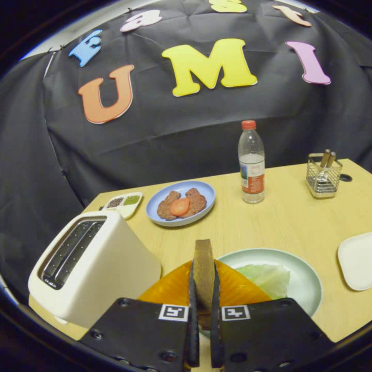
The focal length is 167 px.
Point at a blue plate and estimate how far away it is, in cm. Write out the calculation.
Pixel: (205, 191)
Endpoints: (148, 217), (215, 190)
Apparent span = sqrt((215 - 148)^2 + (217 - 190)^2) = 72 px
Real span: about 21.4 cm
Depth = focal length * real span / apparent span = 167 * 21.4 / 72 = 49.6 cm
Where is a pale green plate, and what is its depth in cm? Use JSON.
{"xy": [307, 281], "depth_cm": 18.8}
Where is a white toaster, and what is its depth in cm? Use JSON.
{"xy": [94, 268], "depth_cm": 12.5}
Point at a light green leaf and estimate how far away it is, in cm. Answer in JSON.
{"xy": [266, 279], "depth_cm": 21.7}
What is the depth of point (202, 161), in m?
0.73
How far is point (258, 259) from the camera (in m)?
0.26
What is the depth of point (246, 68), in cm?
50.6
